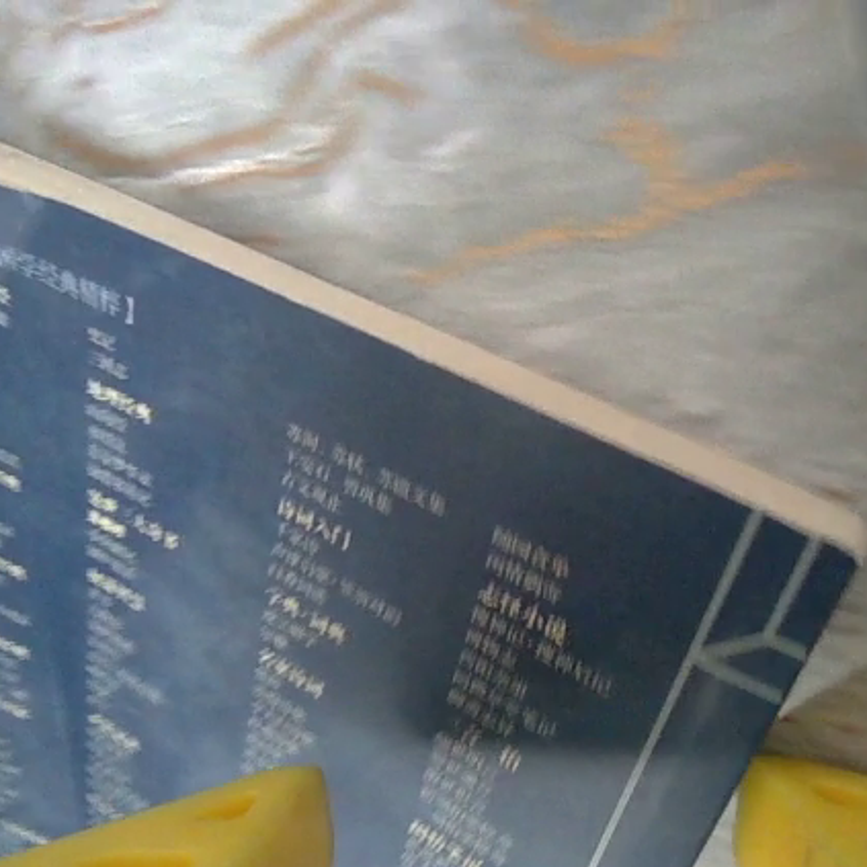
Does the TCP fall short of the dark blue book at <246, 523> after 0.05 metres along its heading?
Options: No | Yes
No
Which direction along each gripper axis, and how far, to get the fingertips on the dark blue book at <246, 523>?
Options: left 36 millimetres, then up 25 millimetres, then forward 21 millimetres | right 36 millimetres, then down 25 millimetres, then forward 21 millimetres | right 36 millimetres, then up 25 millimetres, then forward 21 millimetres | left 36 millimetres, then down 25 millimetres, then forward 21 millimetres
left 36 millimetres, then up 25 millimetres, then forward 21 millimetres
